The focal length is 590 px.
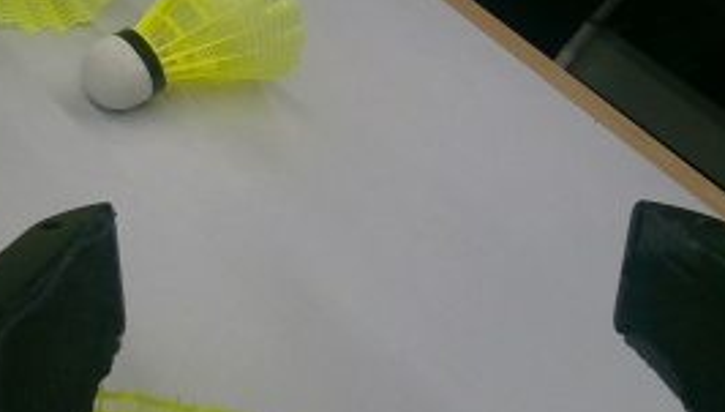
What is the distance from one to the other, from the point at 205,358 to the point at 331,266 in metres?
0.061

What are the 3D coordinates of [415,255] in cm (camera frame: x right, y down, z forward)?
(2.1, 2.0, 24.1)

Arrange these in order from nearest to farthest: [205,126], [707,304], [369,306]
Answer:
[707,304], [369,306], [205,126]

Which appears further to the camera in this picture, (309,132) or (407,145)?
(407,145)

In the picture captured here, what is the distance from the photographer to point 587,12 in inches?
61.66

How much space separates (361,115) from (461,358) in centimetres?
12.8

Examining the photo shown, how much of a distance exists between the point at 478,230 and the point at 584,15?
149.1cm

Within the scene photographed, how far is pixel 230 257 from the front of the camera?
19.8 cm

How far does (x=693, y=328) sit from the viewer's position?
82 mm

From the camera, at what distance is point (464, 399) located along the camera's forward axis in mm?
204

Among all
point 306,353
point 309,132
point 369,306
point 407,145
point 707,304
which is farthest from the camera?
point 407,145

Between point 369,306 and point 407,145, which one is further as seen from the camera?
point 407,145

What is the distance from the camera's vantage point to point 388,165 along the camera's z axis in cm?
27.3

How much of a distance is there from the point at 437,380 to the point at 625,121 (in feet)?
1.164

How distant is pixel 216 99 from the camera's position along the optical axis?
0.819ft

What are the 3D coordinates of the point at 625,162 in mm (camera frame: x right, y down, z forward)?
(166, -28, 388)

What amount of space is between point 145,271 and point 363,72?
180 millimetres

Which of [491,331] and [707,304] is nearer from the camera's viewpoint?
[707,304]

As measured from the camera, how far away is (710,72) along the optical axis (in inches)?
60.92

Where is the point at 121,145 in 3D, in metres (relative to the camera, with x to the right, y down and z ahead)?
(-0.088, -0.022, 0.209)

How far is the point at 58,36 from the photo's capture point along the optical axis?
232mm

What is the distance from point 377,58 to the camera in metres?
0.336

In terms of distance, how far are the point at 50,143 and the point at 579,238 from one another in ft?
0.795
